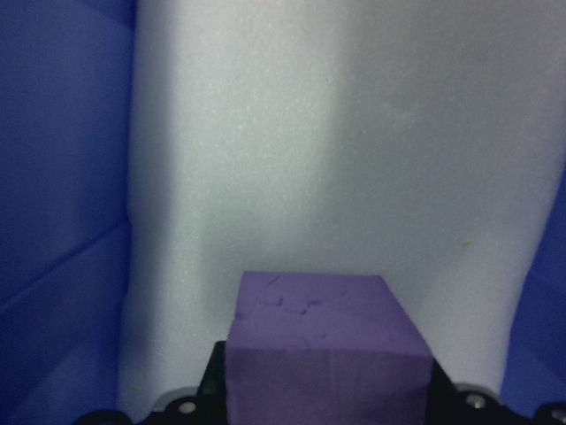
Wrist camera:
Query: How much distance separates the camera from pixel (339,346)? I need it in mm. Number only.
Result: 116
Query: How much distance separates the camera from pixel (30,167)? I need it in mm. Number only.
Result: 104
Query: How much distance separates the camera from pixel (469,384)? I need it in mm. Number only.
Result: 187
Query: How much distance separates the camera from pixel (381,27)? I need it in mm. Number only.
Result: 154
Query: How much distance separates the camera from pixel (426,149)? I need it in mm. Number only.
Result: 165
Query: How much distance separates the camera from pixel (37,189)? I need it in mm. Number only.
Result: 108
